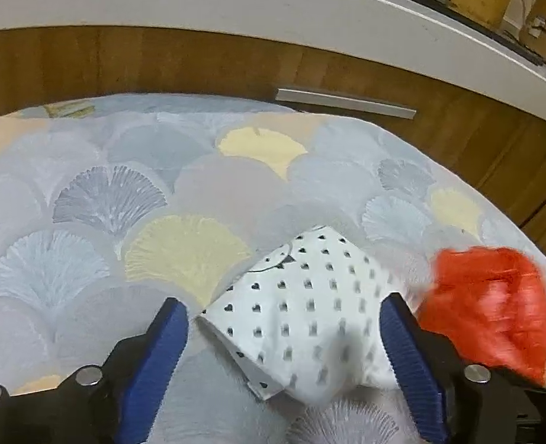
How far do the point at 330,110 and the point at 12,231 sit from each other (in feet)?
0.837

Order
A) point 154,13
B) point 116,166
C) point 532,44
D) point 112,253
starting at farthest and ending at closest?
1. point 532,44
2. point 154,13
3. point 116,166
4. point 112,253

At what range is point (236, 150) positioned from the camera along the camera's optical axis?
21.1cm

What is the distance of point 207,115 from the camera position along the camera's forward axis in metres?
0.225

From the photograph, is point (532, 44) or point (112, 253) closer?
point (112, 253)

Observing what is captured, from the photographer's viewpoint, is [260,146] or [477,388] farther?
[260,146]

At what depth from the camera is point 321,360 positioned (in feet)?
0.427

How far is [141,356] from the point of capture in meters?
0.083

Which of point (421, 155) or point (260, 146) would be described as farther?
point (421, 155)

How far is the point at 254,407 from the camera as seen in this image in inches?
4.96

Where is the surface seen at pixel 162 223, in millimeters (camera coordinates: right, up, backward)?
(-51, -1, -165)

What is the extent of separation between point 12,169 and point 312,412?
0.596 ft

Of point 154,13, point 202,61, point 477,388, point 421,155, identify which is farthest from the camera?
point 421,155

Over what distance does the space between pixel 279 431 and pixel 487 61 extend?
35.7 cm

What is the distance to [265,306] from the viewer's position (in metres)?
0.141

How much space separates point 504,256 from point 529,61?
44.5 cm

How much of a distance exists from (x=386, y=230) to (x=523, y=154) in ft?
1.319

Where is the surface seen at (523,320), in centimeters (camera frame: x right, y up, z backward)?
(10.2, -4.2, -12.0)

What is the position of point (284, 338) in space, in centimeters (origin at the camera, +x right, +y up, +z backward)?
(0.4, -4.4, -13.3)

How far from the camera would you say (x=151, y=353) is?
85mm

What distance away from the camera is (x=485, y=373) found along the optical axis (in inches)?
2.77

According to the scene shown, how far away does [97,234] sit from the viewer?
151mm

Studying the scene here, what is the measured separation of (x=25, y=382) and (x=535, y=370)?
0.656 ft
